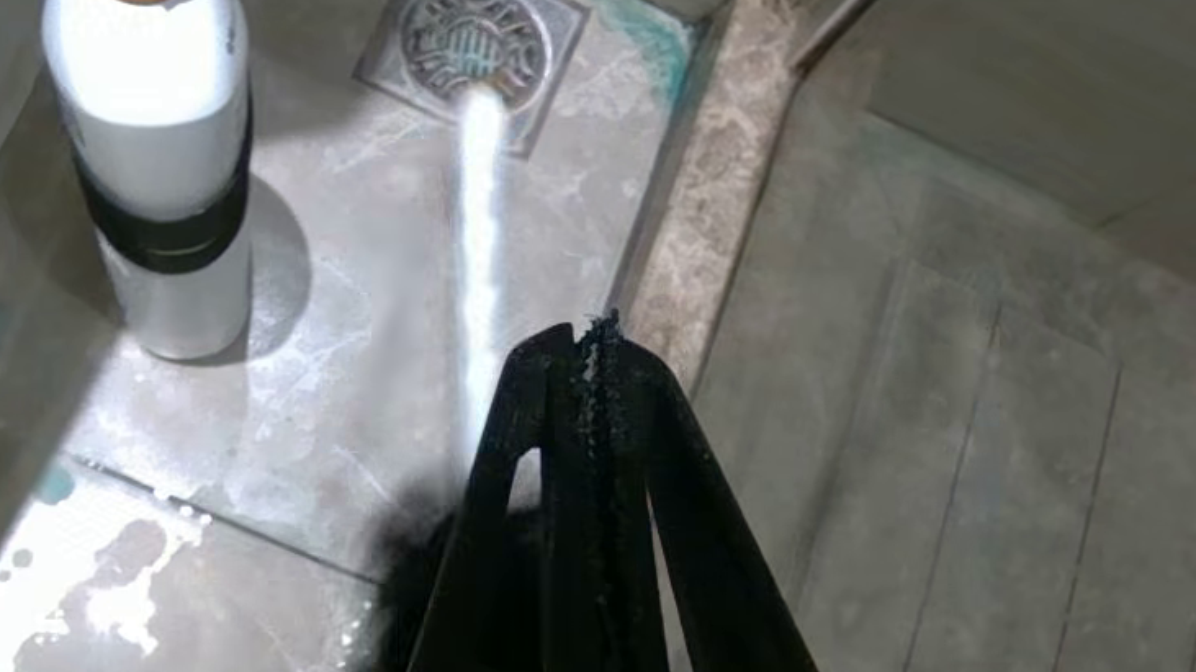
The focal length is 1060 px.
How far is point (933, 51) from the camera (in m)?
0.55
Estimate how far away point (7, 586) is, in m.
0.47
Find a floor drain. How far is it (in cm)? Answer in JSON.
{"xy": [480, 26], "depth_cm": 58.7}
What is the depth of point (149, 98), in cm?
29.3
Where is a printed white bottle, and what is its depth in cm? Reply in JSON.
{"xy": [144, 31], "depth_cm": 28.3}
